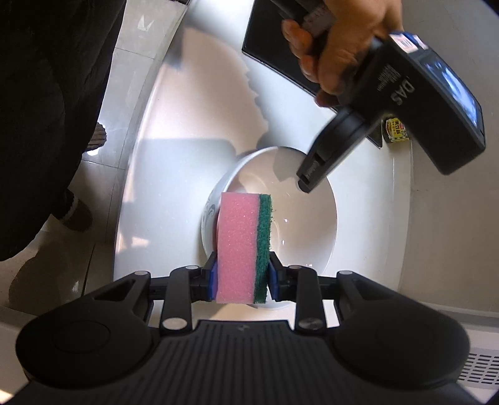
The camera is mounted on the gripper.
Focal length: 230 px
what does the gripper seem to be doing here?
it seems to be moving a sponge to or from a white bowl.

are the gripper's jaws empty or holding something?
they're closed around something, so they aren't empty.

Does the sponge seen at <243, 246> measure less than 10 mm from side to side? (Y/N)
N.

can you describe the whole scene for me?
a black gripper is holding a pink and green sponge by a round white bowl on a white surface. a hand at the top holds a black device with a screen, and there's dark clothing and a tiled floor off to the left.

